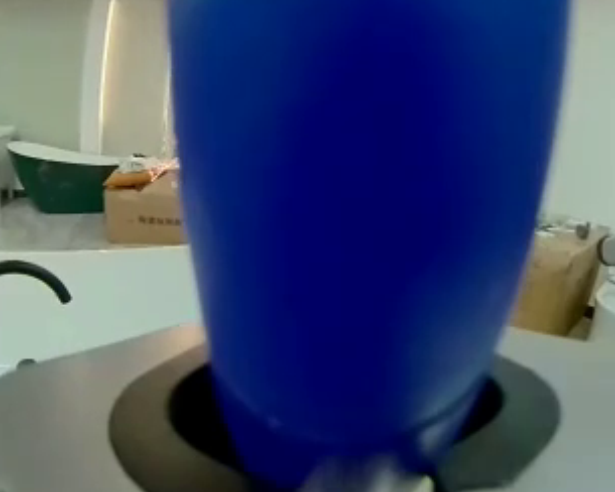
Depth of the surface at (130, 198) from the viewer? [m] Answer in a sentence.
The distance between the lens and the surface at (130, 198) is 2.30 m.
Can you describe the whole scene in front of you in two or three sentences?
A large, smooth blue object that narrows towards the bottom fills the middle of my view, in front of a dark ring on a grey surface. Behind it there are brown boxes on both sides and a dark green bathtub with a white inside on the left. A curved black spout sticks out at the left edge, and the walls are pale.
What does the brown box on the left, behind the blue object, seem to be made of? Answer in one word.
Cardboard
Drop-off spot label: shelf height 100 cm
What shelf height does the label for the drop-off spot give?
100 cm
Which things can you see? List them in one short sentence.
I can see a big blue object, a dark ring, a green bathtub, brown boxes and a curved black spout.
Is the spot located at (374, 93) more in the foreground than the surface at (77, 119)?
Yes.
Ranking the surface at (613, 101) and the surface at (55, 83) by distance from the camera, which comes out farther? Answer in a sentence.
Ranking the surface at (613, 101) and the surface at (55, 83) by depth, the farther comes out as the surface at (55, 83).
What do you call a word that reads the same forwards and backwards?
A palindrome
